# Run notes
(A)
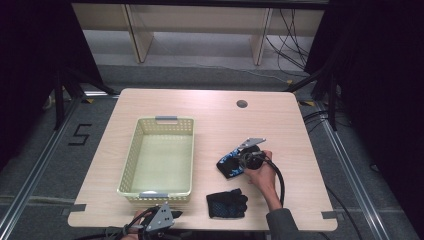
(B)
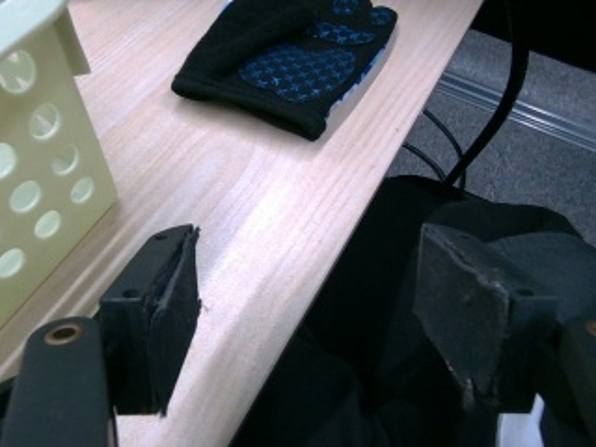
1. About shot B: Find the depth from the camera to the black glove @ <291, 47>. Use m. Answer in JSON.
{"estimate_m": 0.193}
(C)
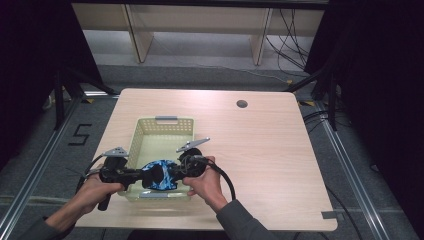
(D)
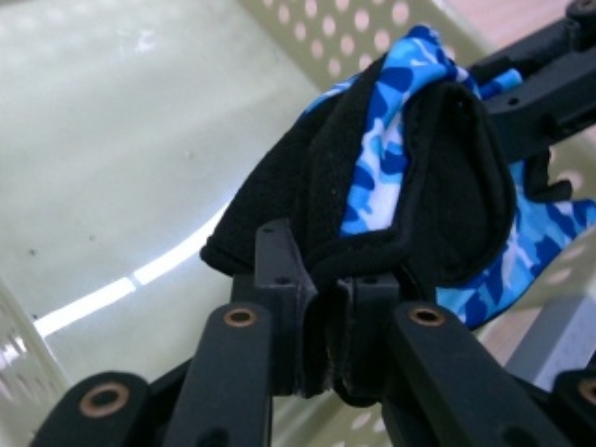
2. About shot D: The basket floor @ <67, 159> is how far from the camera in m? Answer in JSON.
{"estimate_m": 0.170}
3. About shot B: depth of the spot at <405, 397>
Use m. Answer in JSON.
{"estimate_m": 0.246}
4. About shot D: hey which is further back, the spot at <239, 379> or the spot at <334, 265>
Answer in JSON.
{"estimate": "spot at <334, 265>"}
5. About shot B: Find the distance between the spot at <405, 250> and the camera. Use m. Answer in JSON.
{"estimate_m": 0.273}
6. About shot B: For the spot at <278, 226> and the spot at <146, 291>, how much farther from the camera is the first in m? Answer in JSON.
{"estimate_m": 0.085}
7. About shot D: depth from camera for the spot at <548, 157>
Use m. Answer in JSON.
{"estimate_m": 0.117}
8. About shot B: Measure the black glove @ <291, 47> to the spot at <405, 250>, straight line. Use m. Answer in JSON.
{"estimate_m": 0.149}
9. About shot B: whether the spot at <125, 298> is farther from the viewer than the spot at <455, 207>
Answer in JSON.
{"estimate": false}
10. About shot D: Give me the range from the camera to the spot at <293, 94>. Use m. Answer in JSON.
{"estimate_m": 0.236}
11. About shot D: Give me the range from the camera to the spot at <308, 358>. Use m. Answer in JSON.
{"estimate_m": 0.088}
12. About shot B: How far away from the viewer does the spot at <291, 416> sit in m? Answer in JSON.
{"estimate_m": 0.187}
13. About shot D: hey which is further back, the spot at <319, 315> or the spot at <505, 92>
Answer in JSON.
{"estimate": "spot at <505, 92>"}
